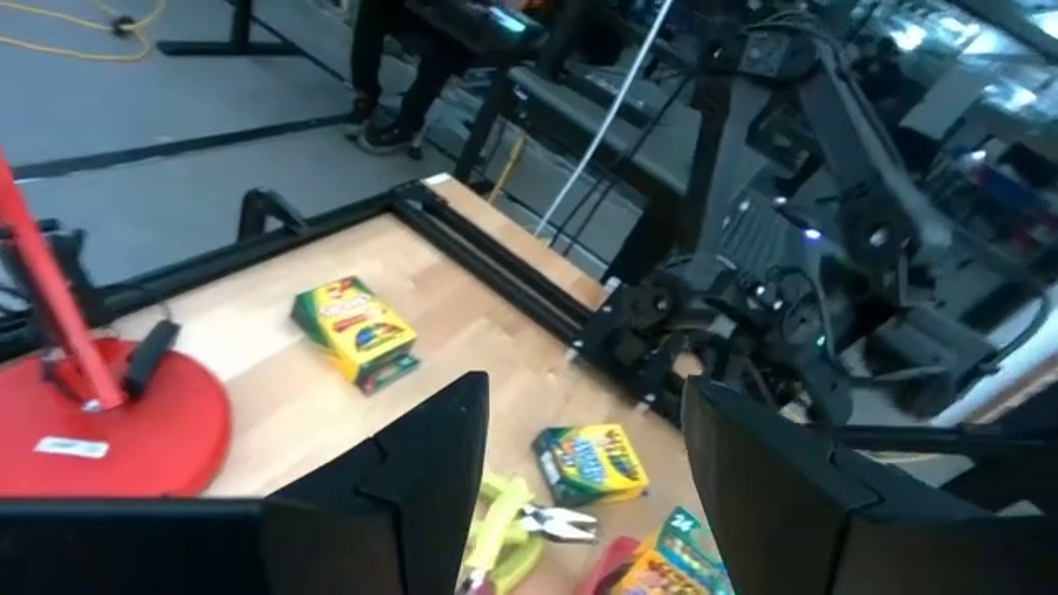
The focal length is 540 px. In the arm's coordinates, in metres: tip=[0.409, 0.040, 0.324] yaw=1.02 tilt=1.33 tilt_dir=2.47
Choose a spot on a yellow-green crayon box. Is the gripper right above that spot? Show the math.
Yellow-green crayon box: pixel (592, 470)
Where the gripper would land: below the image
Gap right in the image ≈ 0.198 m
Gap up in the image ≈ 0.249 m
Image right, in the arm's axes = (cos(yaw), sin(yaw)) = (cos(1.02), sin(1.02)) = (0.523, 0.852)
Image up, in the arm's axes = (-sin(yaw), cos(yaw)) = (-0.852, 0.523)
Move = gap right × image right + gap up × image up = 0.198 × (0.523, 0.852) + 0.249 × (-0.852, 0.523) = (-0.109, 0.299) m
New position = tip + move = (0.409, 0.040) + (-0.109, 0.299) = (0.300, 0.339) m
Distance to move = √((-0.109)² + 0.299²) = 0.318 m
Lined up (within 0.02 m)? 0.318 ≥ 0.02, so no
